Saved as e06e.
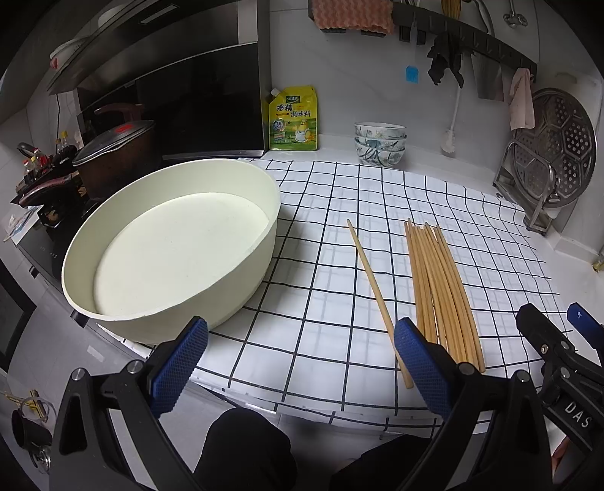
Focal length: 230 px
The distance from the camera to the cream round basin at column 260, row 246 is 0.185m.
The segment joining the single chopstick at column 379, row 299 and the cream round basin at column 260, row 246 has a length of 0.136m.
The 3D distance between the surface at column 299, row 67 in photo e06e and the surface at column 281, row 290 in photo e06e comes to 0.534m.
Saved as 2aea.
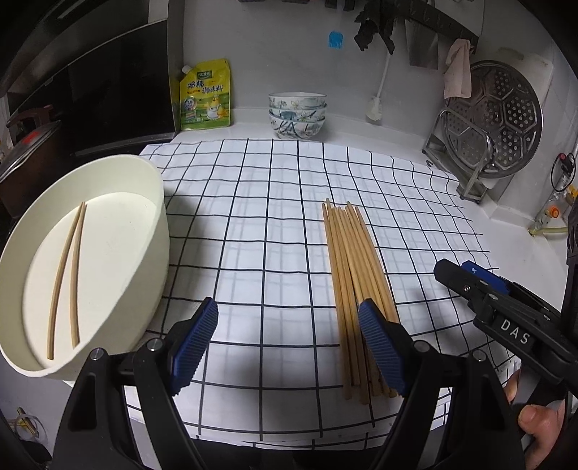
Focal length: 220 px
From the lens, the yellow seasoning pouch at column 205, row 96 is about 0.406m away.
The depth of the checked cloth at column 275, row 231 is 0.260m.
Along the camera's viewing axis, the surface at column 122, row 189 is 0.243m out.
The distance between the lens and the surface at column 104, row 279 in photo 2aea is 0.165m.
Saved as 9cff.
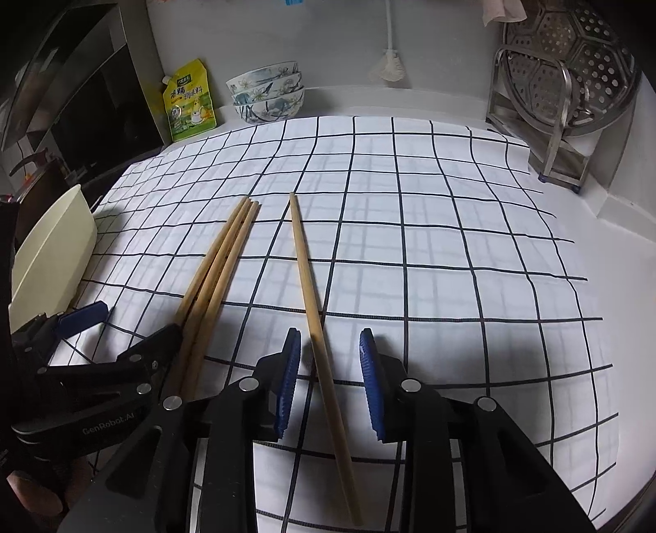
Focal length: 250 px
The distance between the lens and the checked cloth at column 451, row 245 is 0.161m.
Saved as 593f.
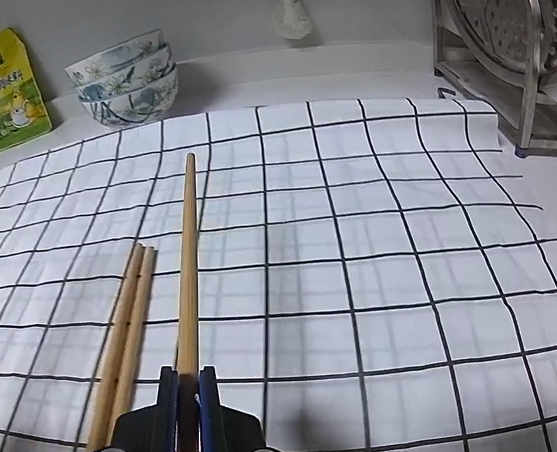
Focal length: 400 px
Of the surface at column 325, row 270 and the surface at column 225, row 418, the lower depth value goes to the surface at column 225, row 418.
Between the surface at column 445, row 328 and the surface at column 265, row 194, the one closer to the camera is the surface at column 445, row 328.
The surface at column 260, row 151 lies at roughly 0.343m from the camera.
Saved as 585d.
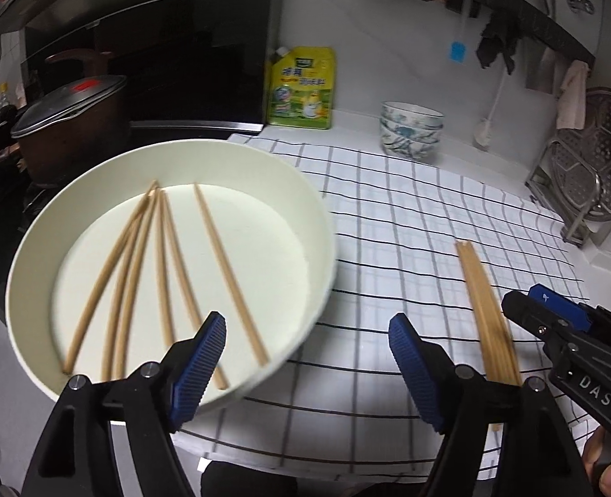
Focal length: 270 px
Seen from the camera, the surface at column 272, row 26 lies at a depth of 0.364m.
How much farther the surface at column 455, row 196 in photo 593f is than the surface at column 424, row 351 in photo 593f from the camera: 0.089m.
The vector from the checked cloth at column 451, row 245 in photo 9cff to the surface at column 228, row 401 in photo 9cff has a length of 0.162m.
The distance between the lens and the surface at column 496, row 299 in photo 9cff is 0.132m.
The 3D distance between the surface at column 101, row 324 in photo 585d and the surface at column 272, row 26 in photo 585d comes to 0.507m.
